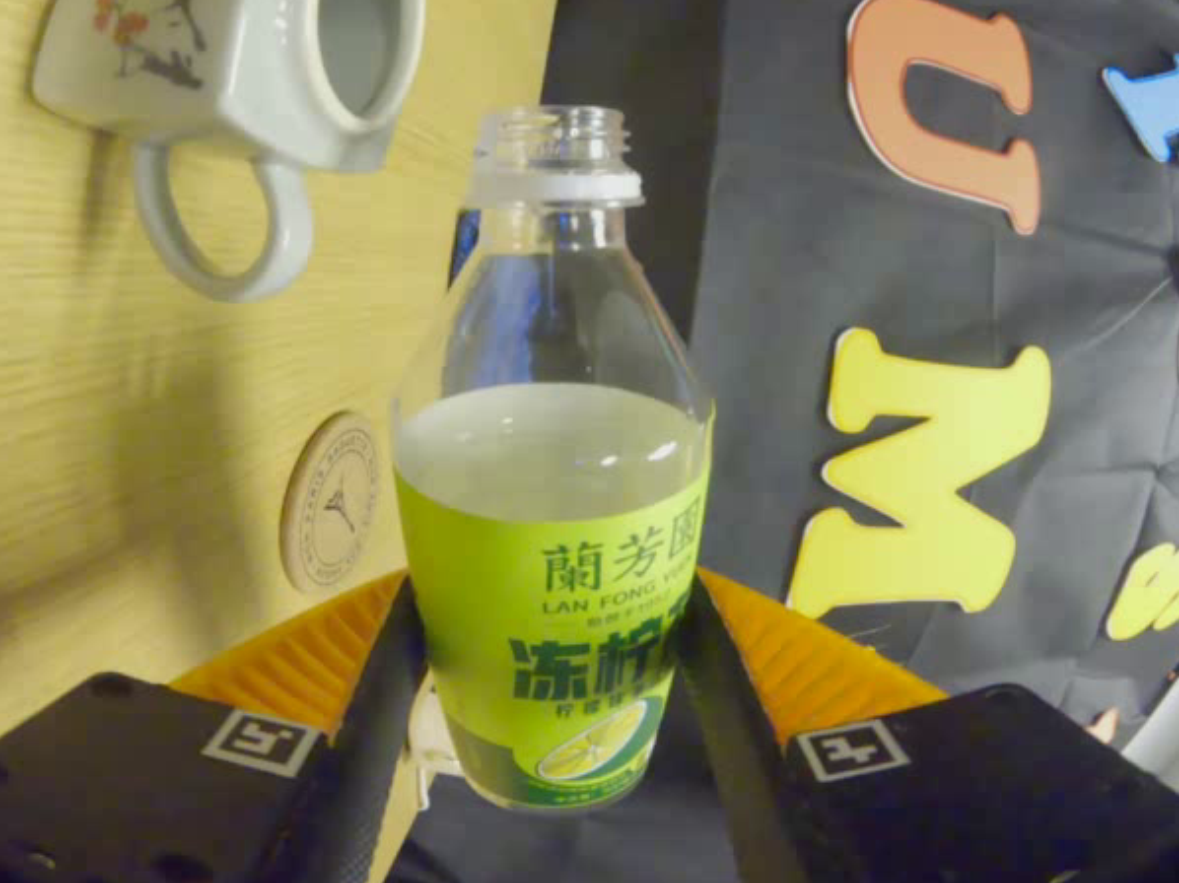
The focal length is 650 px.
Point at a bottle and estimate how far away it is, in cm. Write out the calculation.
Location: (554, 412)
Endpoints: (397, 460), (708, 460)
Apparent size = 708 − 397 = 311 px
Physical size ≈ 5.5 cm
Distance = focal length × physical size / apparent size = 650 × 5.5 / 311 = 11.5 cm
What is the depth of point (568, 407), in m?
0.107
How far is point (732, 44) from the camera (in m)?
0.591
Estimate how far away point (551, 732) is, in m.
0.118
